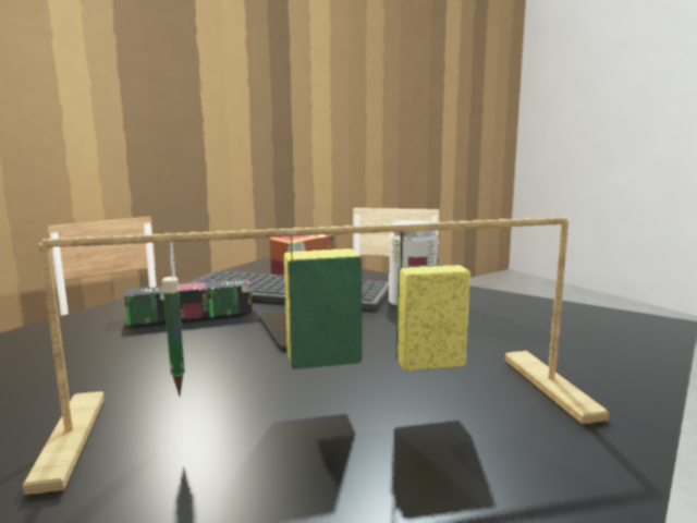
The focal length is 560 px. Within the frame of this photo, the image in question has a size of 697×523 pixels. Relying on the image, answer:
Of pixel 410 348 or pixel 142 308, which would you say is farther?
pixel 142 308

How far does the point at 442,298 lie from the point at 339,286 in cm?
10.2

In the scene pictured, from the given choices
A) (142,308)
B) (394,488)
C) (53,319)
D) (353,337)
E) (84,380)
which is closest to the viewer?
(394,488)

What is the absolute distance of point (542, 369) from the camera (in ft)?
2.142

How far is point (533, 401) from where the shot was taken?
1.979ft

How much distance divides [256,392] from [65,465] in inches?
8.16

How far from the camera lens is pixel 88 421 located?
1.792ft

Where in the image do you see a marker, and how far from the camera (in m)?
(174,331), 0.516 m

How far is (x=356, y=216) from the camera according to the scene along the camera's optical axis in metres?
2.749

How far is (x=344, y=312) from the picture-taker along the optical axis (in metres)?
0.559

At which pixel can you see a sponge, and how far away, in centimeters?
[432,316], 54.8 centimeters

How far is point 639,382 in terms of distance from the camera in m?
0.645

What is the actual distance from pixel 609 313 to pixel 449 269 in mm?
467

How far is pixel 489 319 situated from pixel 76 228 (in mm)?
2048

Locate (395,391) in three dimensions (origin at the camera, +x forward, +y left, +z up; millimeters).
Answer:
(627, -53, -147)

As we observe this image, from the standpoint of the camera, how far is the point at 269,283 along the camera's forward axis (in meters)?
1.003

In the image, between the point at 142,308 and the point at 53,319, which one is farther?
the point at 142,308

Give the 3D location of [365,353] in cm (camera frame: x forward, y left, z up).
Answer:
(73.4, -2.2, -12.1)

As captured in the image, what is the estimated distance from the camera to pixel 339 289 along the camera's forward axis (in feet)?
1.812

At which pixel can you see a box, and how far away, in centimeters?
(191,301), 86.6 centimeters
